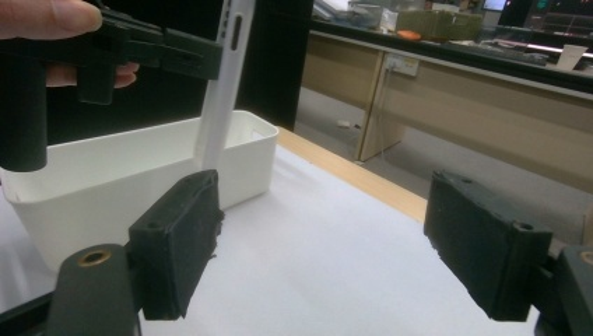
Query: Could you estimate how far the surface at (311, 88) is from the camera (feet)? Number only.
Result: 6.8
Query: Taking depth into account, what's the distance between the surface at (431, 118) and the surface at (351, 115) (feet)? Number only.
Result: 3.7
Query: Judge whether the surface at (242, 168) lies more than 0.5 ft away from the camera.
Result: yes
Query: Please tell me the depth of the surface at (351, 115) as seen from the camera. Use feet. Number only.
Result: 9.0
